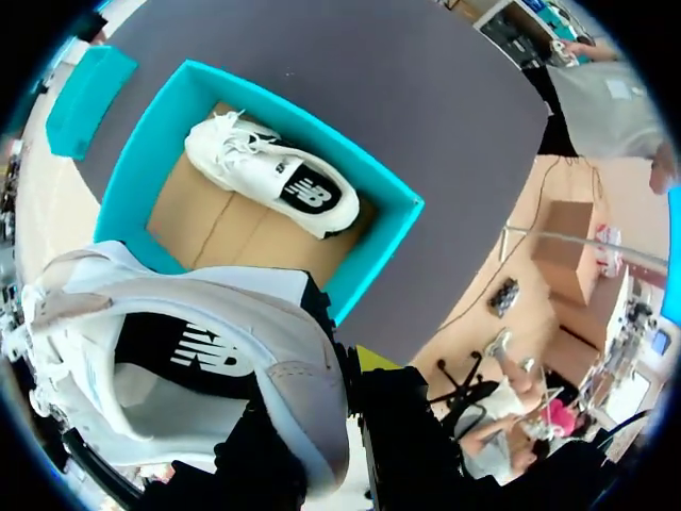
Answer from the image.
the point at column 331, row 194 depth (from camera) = 0.3 metres
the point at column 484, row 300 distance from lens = 1.3 metres
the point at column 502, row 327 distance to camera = 1.3 metres
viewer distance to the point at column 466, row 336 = 1.3 metres
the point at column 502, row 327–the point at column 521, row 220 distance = 0.8 metres
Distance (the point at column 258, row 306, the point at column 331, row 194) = 0.2 metres
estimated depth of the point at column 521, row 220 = 1.2 metres
